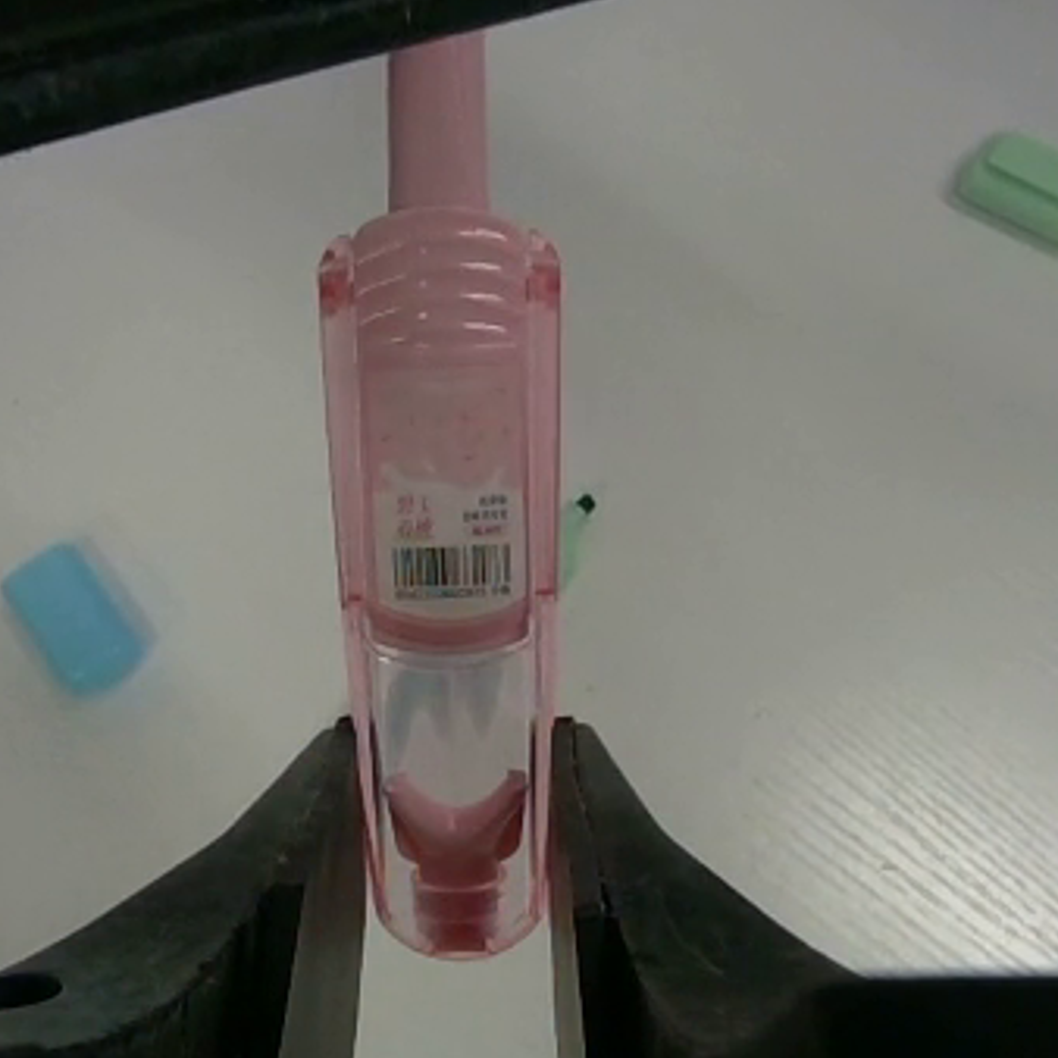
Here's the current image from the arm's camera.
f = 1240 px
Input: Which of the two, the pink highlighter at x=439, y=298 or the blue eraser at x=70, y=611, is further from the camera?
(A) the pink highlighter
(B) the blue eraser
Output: B
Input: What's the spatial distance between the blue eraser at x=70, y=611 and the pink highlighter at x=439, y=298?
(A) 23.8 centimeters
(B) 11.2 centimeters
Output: A
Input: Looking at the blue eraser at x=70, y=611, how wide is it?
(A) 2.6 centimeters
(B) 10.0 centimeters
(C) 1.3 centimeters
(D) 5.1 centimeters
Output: A
